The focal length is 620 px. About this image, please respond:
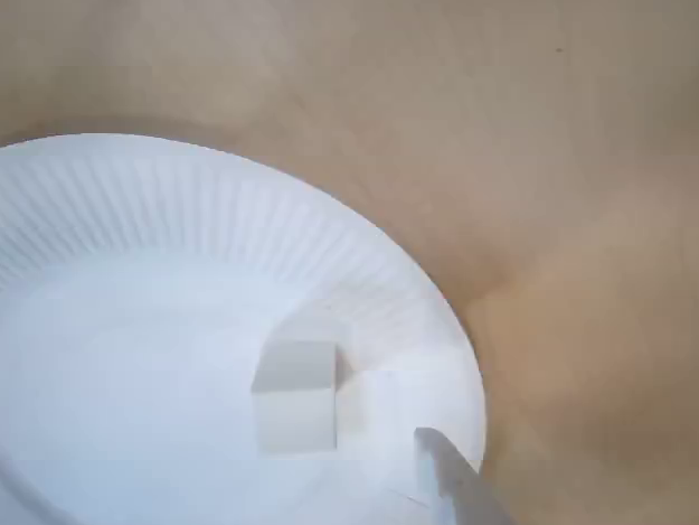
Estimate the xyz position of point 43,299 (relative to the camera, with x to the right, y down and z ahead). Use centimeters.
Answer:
(-8.5, 1.0, 14.7)

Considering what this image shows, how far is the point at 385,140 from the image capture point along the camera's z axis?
0.134 meters

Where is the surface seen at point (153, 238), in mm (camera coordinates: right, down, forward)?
(-47, -6, 140)

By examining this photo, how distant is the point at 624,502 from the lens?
0.201 m

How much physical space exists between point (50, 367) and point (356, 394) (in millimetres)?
93

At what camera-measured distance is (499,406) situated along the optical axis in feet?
0.573

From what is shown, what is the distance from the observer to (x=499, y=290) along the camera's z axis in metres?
0.155

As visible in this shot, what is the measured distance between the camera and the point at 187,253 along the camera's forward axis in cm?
14.4

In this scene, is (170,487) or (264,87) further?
(170,487)

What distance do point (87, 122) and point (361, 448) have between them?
12.3cm

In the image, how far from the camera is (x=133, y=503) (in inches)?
7.24

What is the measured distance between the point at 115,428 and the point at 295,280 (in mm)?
80

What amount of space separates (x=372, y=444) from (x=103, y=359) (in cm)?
8.5

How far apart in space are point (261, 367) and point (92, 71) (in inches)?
3.41

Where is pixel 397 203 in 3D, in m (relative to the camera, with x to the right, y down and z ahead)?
(0.011, -0.014, 0.142)

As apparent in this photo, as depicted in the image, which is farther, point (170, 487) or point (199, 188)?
point (170, 487)

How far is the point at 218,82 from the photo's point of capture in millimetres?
124

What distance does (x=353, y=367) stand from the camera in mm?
169

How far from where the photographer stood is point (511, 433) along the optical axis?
0.590 ft

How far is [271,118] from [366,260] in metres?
0.040
